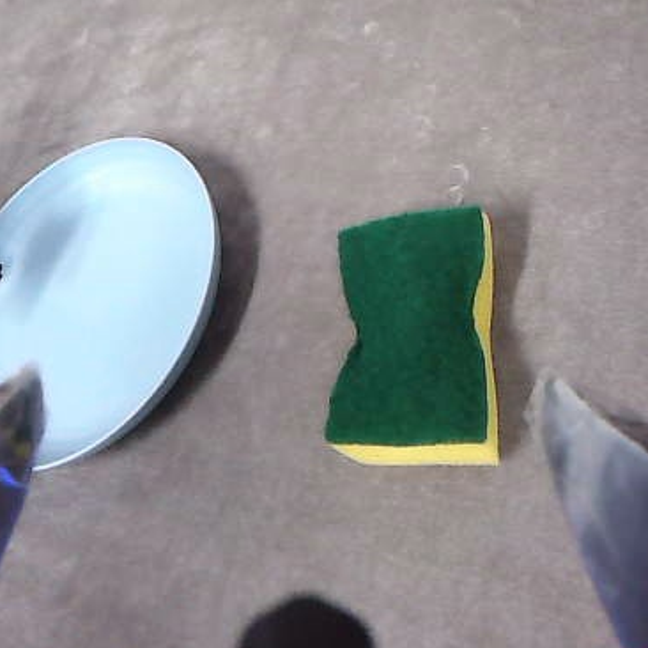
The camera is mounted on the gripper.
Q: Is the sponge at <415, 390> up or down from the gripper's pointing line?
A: down
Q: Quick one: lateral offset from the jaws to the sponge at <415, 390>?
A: 1.9 inches right
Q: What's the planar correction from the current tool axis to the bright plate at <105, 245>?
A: 4.4 inches left, 4.2 inches down
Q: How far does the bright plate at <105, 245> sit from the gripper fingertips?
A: approximately 14.4 inches
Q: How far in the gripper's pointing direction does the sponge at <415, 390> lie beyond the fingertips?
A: approximately 5.9 inches
